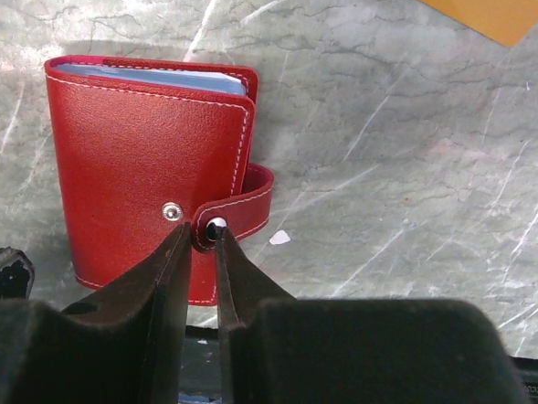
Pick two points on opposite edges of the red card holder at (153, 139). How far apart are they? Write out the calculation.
Physical span: about 8.2 cm
Edges: (61, 191), (257, 165)
Span in the image = sqrt((257 - 61)^2 + (191 - 165)^2) = 198 px
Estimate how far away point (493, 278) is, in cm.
20.5
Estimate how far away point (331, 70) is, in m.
0.15
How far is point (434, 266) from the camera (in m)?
0.20
